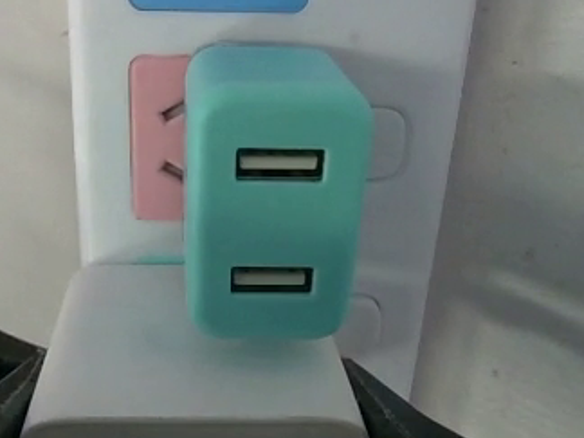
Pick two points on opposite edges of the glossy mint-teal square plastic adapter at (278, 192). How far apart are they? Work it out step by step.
Real span: about 2.5 cm
Edge pixels: (186, 191), (363, 193)
Span in pixels = sqrt((363 - 186)^2 + (193 - 191)^2) = 177 px
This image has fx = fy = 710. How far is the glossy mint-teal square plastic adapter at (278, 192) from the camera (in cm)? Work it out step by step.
Distance = focal length * real span / span in pixels = 710 * 2.5 / 177 = 10.0 cm
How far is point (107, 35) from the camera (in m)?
0.127
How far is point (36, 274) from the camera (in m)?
0.379
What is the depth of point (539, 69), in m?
0.141
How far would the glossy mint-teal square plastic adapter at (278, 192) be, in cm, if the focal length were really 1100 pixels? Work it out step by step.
Distance = focal length * real span / span in pixels = 1100 * 2.5 / 177 = 15.5 cm
